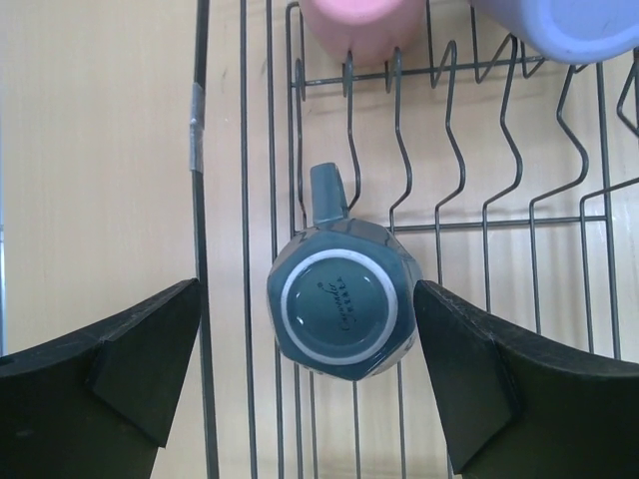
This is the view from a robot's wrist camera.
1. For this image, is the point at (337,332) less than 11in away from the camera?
Yes.
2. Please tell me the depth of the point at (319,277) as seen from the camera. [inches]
6.1in, roughly.
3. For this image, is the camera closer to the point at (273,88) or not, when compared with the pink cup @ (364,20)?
No.
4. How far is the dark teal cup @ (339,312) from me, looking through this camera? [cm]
Roughly 15.3cm from the viewpoint.
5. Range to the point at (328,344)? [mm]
It's roughly 154mm from the lens.
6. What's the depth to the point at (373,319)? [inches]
5.9in from the camera.
